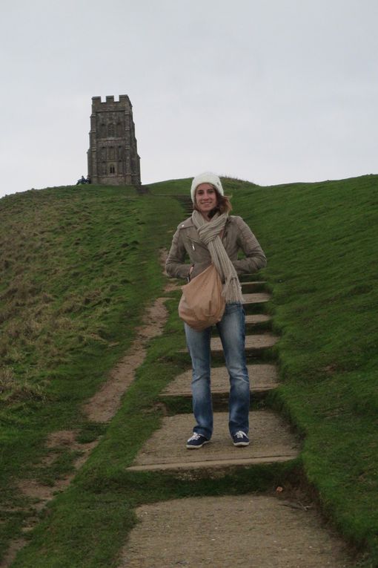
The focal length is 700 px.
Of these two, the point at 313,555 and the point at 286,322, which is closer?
the point at 313,555

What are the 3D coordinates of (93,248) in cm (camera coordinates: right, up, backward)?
(-380, 141, -2753)

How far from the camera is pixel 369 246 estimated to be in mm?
16328

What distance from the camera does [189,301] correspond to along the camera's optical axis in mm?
6832

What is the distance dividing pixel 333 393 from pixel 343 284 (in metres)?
5.86

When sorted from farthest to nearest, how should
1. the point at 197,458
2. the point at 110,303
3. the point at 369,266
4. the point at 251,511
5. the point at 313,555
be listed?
the point at 110,303 > the point at 369,266 > the point at 197,458 > the point at 251,511 > the point at 313,555

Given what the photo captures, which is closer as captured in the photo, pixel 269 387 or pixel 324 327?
pixel 269 387

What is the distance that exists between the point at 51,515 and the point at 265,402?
142 inches

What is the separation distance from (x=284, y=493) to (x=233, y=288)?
6.56ft

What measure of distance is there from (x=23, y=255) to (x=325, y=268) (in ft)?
53.7

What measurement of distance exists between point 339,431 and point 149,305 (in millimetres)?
10183

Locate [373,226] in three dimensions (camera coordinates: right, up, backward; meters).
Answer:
(5.01, 1.57, -18.86)

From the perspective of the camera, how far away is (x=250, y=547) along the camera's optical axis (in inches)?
192

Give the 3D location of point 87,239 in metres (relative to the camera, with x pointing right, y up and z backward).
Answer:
(-4.34, 1.91, -29.83)

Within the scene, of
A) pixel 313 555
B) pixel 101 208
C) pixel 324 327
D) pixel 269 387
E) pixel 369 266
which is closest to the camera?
pixel 313 555

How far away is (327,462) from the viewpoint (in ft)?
19.4

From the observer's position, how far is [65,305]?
18328 millimetres

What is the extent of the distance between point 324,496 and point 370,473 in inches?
18.1

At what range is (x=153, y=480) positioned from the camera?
6301 mm

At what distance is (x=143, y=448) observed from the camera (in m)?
7.15

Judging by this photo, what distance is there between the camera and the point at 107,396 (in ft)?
32.8

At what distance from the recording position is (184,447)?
281 inches

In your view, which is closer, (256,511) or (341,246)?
(256,511)
